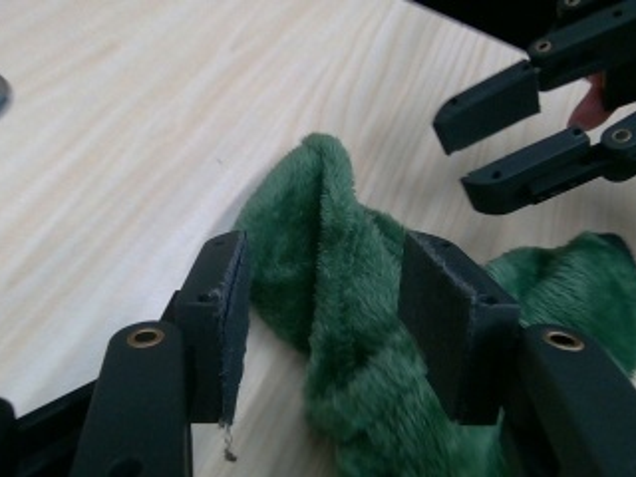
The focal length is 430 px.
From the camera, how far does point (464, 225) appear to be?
22.8 cm

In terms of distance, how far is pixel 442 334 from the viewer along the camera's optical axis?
0.276 feet

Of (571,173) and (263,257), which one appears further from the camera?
(263,257)

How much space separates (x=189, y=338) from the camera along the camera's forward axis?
7.2cm

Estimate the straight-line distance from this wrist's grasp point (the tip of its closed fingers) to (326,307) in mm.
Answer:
42

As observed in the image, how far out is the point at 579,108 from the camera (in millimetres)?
209

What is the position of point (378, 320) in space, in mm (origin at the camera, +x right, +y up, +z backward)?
(20, -28, -148)

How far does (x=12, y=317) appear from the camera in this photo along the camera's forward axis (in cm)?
15.7

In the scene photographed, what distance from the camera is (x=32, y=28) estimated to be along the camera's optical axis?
9.37 inches

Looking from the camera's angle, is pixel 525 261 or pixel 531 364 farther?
pixel 525 261

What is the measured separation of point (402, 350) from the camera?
0.140 metres

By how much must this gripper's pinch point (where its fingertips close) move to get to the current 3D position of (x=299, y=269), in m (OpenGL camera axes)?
(-0.009, -0.005, -0.057)

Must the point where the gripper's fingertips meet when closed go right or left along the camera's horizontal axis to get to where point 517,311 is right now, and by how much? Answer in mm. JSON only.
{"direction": "right", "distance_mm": 31}

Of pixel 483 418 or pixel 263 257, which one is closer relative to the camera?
pixel 483 418

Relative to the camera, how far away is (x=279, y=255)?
17.4cm

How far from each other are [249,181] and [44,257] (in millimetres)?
97

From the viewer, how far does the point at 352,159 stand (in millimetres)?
235

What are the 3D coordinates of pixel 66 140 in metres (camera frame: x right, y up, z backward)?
(-0.124, 0.049, -0.204)

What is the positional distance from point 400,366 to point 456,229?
0.109 m

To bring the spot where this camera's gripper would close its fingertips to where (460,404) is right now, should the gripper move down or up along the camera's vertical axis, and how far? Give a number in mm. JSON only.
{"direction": "down", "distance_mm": 22}

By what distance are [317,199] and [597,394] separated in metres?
0.125

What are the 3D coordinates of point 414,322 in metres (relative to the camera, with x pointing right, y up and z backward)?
(0.021, -0.019, -0.097)

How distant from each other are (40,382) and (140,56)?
184 millimetres

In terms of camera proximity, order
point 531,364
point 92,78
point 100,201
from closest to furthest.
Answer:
point 531,364 → point 100,201 → point 92,78

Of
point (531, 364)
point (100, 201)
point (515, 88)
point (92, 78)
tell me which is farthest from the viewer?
point (92, 78)

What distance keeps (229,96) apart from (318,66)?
0.064 metres

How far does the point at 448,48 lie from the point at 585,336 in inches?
11.12
